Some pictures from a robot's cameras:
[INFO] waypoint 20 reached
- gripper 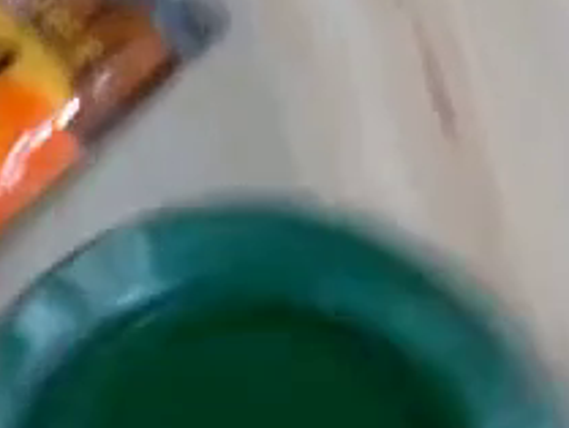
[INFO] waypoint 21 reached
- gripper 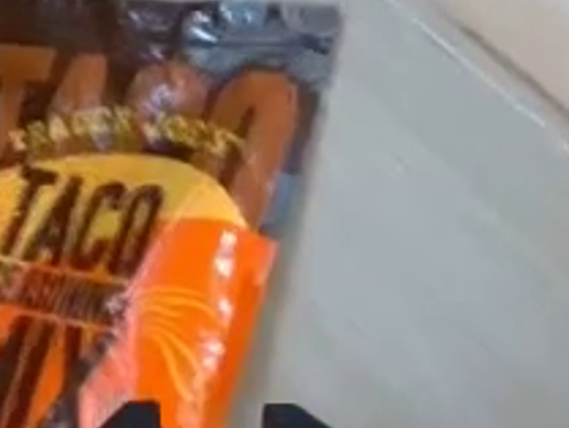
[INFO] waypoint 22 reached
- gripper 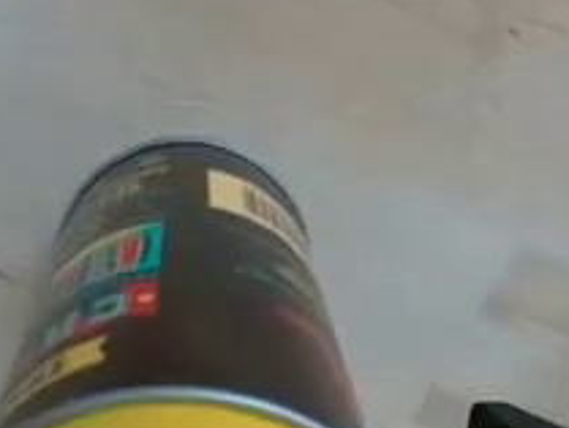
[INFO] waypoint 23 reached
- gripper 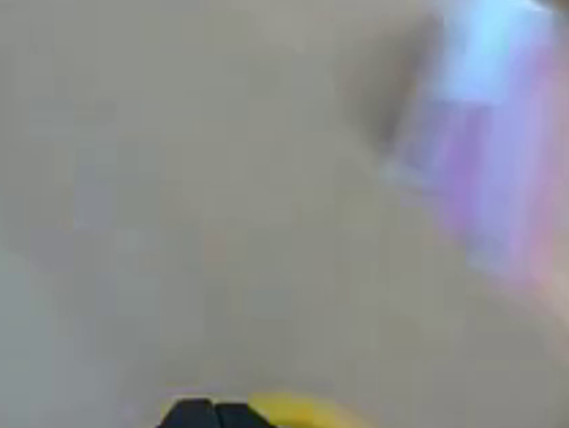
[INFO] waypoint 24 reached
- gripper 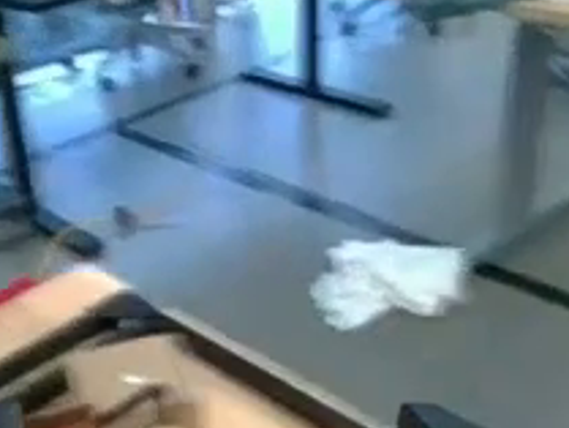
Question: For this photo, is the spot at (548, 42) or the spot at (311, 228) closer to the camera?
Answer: the spot at (548, 42)

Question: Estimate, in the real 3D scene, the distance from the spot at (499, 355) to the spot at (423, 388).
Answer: about 22.7cm

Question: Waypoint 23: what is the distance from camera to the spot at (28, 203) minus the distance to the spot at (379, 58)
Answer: about -18.3cm

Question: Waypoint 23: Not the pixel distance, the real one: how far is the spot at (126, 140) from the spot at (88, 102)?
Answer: about 2.0cm

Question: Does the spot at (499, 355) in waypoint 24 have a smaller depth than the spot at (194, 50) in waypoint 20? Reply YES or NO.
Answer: NO

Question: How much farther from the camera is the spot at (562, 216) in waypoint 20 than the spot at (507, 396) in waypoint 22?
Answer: 16.0cm

